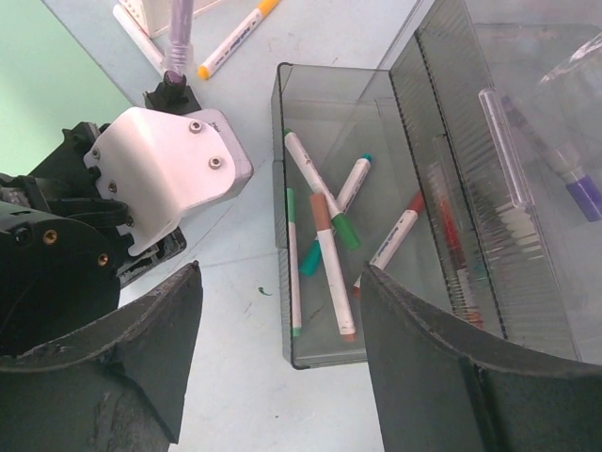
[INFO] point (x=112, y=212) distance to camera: 19.0 cm.
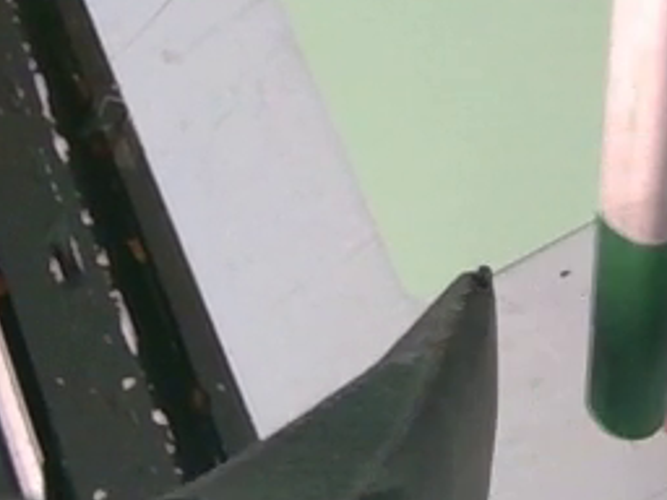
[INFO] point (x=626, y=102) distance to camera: 12.7 cm.
